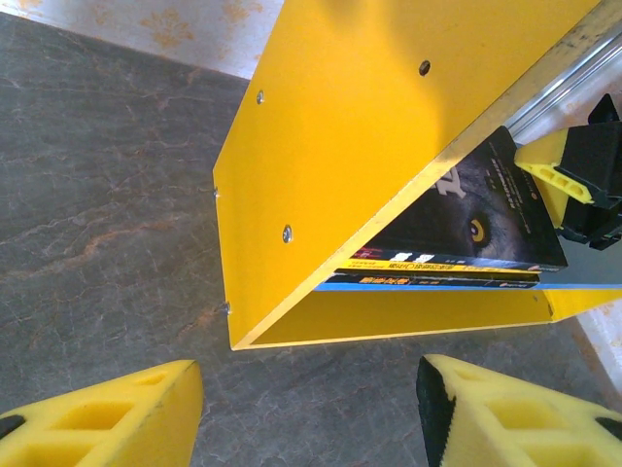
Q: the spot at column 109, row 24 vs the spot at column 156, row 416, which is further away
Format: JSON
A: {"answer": "spot at column 109, row 24"}
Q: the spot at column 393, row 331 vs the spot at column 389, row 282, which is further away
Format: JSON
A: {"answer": "spot at column 393, row 331"}
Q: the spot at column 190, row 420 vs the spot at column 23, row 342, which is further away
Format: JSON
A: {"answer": "spot at column 23, row 342"}
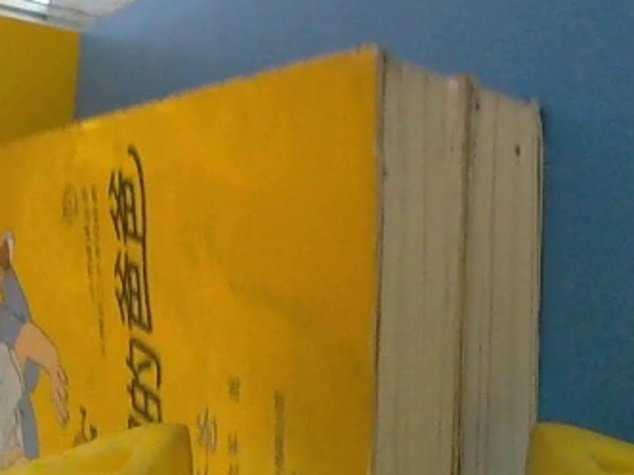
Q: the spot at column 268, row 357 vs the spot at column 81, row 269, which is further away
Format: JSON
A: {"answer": "spot at column 81, row 269"}
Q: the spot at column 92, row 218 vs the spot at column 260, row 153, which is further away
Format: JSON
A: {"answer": "spot at column 92, row 218"}
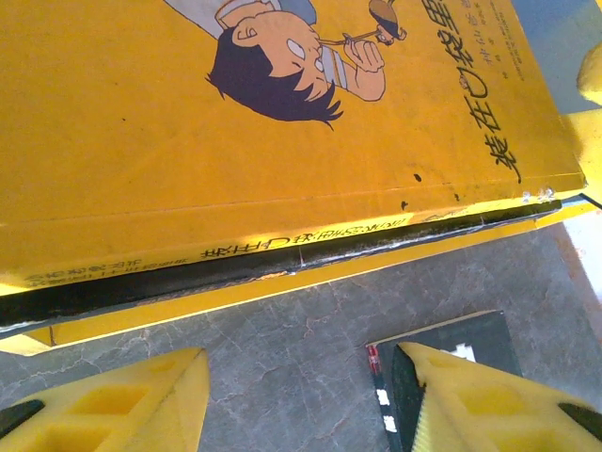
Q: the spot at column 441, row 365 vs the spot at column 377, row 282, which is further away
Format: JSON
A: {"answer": "spot at column 377, row 282"}
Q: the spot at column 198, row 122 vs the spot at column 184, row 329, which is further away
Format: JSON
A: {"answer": "spot at column 184, row 329"}
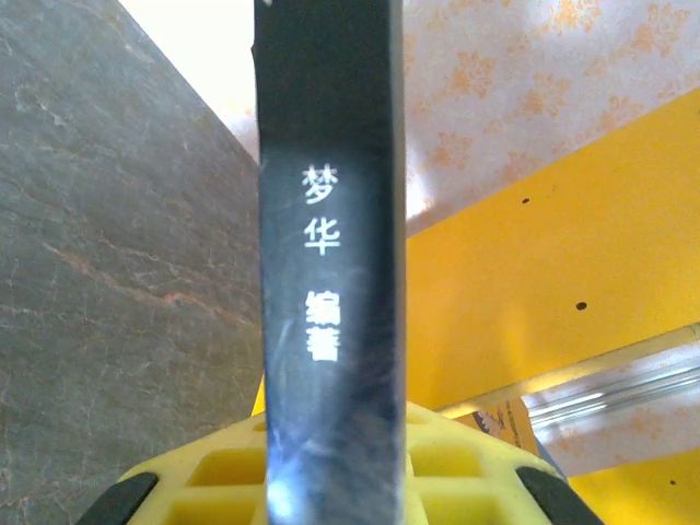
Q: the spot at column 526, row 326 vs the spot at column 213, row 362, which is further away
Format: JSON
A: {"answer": "spot at column 213, row 362"}
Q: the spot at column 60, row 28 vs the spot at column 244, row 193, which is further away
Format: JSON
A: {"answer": "spot at column 244, row 193"}
